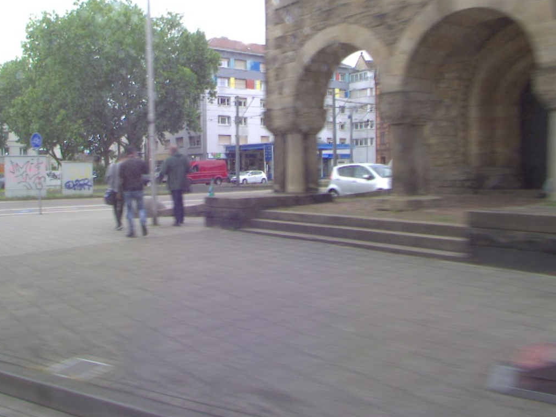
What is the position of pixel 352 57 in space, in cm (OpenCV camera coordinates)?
(158, -318, 1193)

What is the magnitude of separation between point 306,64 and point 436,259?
5565 mm

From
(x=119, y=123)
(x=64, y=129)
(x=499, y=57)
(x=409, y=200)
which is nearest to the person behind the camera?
(x=409, y=200)

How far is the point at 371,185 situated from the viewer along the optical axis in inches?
803

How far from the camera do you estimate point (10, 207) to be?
21.7m

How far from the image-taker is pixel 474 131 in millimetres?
14904

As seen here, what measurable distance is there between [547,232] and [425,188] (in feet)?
13.0

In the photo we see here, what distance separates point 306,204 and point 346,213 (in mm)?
1981

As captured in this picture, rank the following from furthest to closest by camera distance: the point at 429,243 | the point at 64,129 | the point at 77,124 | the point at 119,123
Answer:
the point at 119,123 > the point at 64,129 > the point at 77,124 > the point at 429,243

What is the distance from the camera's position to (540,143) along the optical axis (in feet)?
48.1

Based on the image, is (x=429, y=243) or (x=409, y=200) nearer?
(x=429, y=243)

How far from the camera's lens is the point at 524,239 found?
680cm

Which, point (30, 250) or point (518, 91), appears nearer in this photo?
point (30, 250)

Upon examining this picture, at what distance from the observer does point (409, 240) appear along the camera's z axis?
8327mm

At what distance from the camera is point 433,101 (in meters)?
10.4

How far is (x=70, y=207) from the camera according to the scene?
2264 centimetres

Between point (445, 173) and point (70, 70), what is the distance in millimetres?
51327

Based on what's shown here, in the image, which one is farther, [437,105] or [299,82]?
[299,82]

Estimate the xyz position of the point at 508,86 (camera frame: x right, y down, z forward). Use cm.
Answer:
(579, -303, 1460)

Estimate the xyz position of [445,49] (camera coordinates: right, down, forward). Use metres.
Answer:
(2.97, -2.78, 10.15)

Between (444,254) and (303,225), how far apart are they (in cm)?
293

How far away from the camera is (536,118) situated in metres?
14.7

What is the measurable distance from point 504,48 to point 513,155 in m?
2.65
